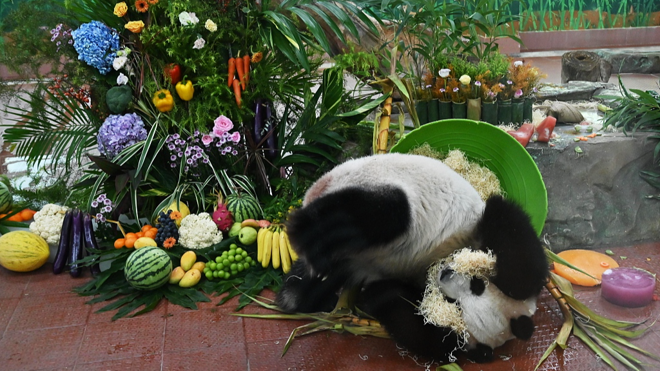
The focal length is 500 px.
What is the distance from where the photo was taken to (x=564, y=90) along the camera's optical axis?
368 cm

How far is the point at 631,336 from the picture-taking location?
1.90 meters

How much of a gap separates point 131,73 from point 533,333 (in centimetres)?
254

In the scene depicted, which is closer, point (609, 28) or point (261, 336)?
point (261, 336)

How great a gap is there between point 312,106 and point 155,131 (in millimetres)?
961

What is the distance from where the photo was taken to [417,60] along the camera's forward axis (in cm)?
339

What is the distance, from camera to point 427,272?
1.97 m

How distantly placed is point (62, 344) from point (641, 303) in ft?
8.01

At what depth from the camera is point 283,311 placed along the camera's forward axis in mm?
2262

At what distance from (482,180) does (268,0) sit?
67.8 inches

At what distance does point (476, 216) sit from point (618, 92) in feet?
7.13

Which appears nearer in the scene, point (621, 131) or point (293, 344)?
point (293, 344)

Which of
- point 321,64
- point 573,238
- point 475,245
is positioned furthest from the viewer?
point 321,64

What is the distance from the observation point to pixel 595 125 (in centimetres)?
305

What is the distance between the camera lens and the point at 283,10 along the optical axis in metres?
3.21

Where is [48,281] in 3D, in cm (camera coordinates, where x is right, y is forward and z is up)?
(-150, 265, -51)

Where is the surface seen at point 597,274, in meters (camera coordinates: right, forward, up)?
(1.26, 2.35, -0.42)

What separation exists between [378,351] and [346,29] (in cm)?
246

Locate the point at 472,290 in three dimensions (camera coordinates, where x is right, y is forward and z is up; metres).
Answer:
(0.51, 1.79, -0.38)

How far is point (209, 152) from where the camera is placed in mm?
3084

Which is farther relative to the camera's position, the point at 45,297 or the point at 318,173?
the point at 318,173

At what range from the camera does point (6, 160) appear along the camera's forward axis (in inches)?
149

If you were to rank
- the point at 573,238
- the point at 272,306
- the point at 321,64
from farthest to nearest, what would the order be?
1. the point at 321,64
2. the point at 573,238
3. the point at 272,306
